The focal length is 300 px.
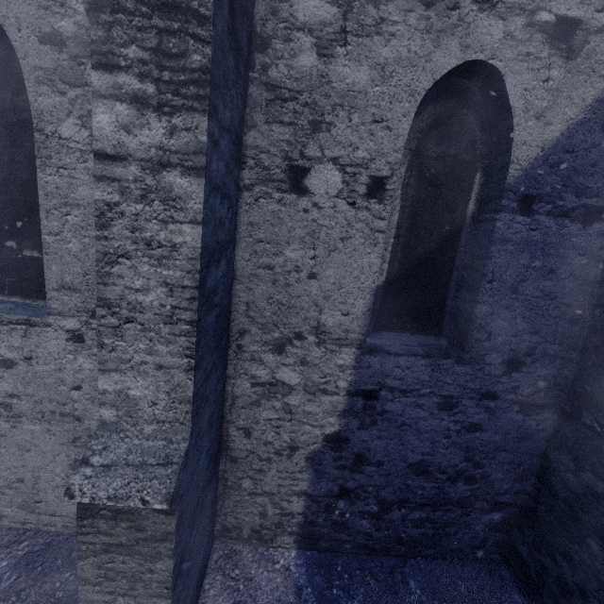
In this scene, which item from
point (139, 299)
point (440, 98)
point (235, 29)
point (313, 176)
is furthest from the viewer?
point (440, 98)

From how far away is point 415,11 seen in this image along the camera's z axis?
2488 mm

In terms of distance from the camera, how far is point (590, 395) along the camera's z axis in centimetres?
304

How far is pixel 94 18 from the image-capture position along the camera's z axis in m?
1.57

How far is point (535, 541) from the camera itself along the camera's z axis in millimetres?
3457

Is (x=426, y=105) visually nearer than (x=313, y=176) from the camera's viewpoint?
No

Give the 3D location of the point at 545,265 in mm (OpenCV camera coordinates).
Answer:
(2406, -360, 2990)

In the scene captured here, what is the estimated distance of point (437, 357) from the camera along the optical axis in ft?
10.5

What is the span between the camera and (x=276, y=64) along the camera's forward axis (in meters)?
2.55

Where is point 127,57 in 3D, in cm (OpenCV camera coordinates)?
(-93, -131, 162)

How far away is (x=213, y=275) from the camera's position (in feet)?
7.19

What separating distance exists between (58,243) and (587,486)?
563cm

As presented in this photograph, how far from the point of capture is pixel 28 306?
326 cm

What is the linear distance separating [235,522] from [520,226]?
449 centimetres

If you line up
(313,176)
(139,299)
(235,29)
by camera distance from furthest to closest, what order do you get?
1. (313,176)
2. (235,29)
3. (139,299)

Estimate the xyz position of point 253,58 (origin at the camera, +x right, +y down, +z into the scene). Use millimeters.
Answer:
(-408, -2050, 2537)

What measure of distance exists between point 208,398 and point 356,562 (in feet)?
9.97

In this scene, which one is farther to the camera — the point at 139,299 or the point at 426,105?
the point at 426,105

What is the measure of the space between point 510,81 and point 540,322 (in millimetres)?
2278

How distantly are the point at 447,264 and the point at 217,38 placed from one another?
2847 millimetres

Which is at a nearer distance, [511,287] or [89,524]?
[89,524]

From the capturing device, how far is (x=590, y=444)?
298 centimetres

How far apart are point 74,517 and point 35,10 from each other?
503 cm
